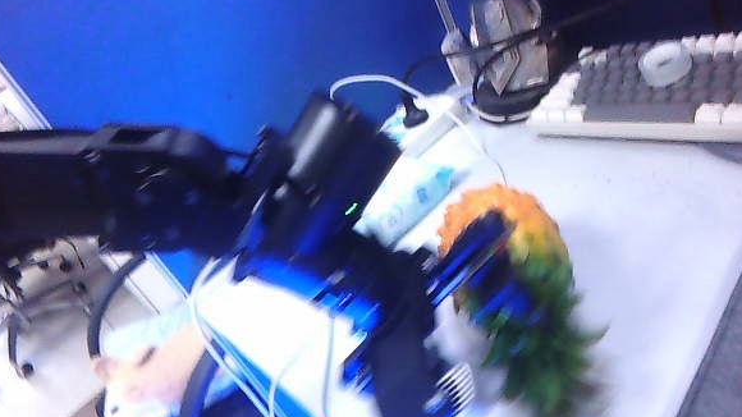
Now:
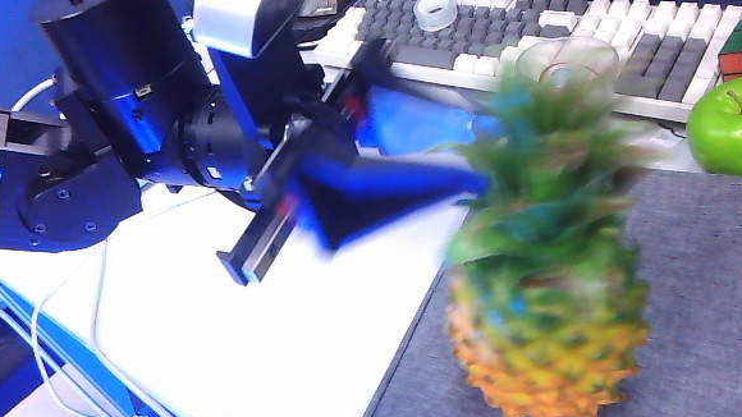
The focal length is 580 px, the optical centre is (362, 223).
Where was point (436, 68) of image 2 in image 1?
[672, 123]
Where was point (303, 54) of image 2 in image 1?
[514, 126]
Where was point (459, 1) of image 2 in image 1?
[693, 50]
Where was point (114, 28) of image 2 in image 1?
moved
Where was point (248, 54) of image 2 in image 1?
moved
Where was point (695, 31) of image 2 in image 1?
out of view
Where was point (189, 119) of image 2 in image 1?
moved
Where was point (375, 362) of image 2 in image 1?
out of view
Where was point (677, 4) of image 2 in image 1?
out of view
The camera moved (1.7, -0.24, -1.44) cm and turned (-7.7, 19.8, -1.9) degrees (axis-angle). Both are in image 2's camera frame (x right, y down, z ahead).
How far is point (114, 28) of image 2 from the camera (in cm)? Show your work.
In image 1: it moved, so can't triangulate
Estimated depth ≈ 26.6 cm
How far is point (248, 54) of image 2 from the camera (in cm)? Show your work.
In image 1: it moved, so can't triangulate
Estimated depth ≈ 22.2 cm
